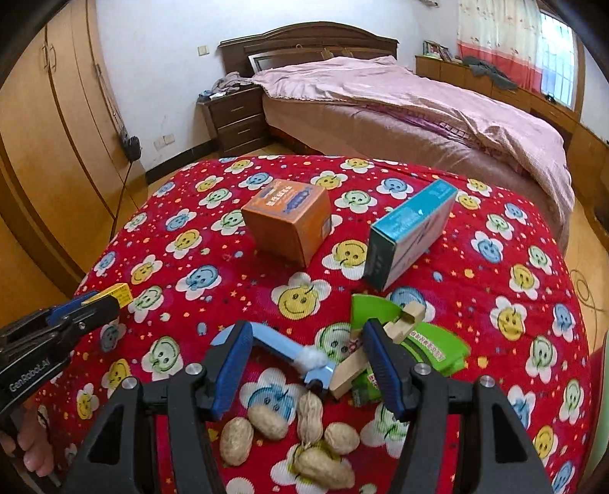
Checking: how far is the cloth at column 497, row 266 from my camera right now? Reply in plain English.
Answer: Depth: 15 cm.
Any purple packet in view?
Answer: No.
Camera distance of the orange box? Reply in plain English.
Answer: Estimated at 15 cm.
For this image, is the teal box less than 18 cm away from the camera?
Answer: Yes.
